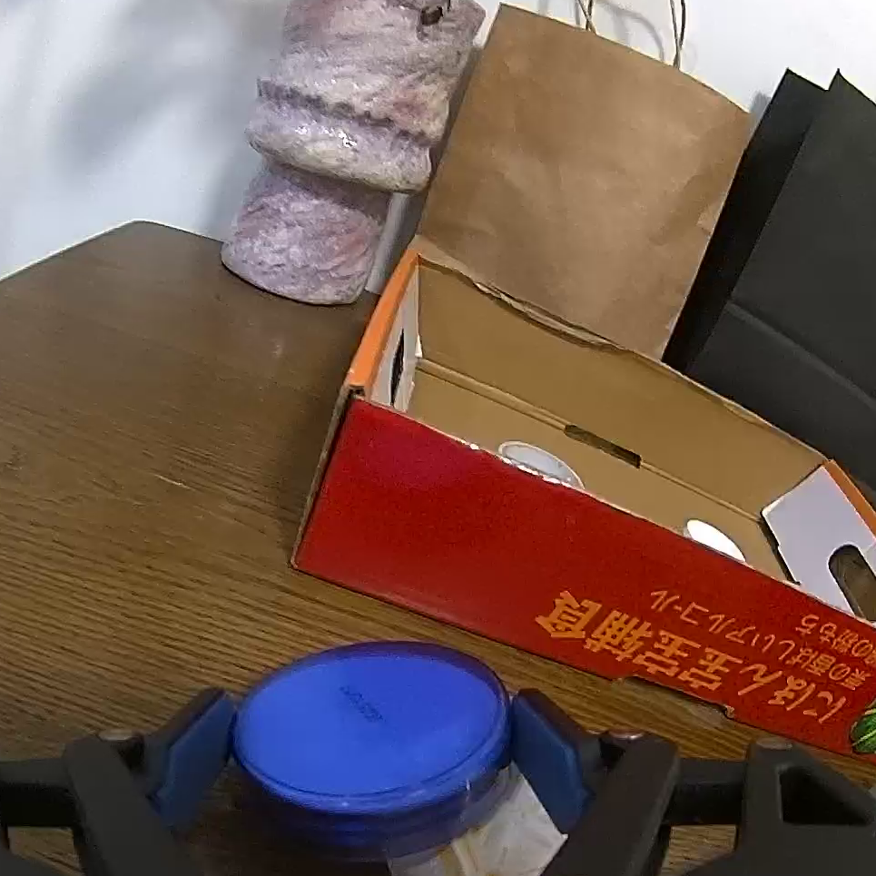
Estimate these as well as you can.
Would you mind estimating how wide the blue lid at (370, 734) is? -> 5.9 cm
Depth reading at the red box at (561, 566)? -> 21.5 cm
